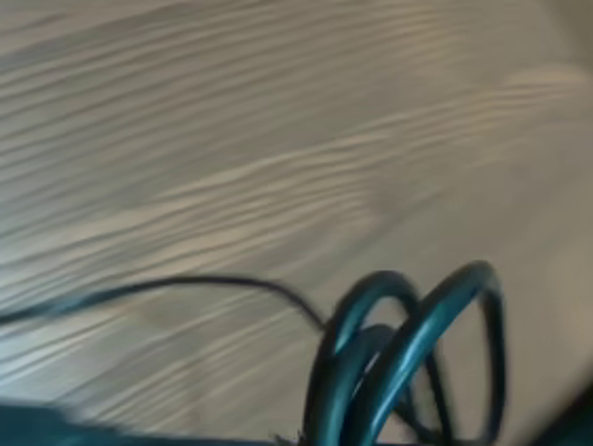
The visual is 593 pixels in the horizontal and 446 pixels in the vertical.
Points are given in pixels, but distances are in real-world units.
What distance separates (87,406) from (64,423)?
0.013 meters

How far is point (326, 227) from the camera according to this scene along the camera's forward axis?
45.6 centimetres

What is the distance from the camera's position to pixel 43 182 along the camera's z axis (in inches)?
13.75

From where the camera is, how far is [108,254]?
35.3cm

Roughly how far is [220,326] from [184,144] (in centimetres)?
11.3

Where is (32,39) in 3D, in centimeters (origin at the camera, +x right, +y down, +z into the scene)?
(-14.2, -9.9, 38.3)

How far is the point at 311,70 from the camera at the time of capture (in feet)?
1.707

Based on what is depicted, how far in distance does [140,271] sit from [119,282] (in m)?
0.014

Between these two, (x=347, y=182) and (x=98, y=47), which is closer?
(x=98, y=47)

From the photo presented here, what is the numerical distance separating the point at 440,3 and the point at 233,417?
1.647ft

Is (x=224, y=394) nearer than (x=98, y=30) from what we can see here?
Yes

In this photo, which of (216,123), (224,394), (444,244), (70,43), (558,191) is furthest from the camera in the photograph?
(558,191)

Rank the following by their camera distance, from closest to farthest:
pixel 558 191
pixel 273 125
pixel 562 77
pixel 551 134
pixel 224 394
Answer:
pixel 224 394 < pixel 273 125 < pixel 558 191 < pixel 551 134 < pixel 562 77

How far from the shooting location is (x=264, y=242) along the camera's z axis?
419 mm

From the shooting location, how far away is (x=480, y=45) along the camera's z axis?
71.2 centimetres

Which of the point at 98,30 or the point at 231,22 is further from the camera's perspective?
the point at 231,22

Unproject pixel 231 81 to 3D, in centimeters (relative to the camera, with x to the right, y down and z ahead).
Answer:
(-4.3, -9.4, 46.3)

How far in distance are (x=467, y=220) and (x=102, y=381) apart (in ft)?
1.111

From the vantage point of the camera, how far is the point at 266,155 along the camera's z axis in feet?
1.484

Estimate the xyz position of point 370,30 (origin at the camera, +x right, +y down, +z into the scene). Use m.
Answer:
(0.064, -0.165, 0.593)

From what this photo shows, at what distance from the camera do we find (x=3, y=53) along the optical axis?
0.368 meters

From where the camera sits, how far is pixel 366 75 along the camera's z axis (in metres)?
0.560

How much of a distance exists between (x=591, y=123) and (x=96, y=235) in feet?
2.137
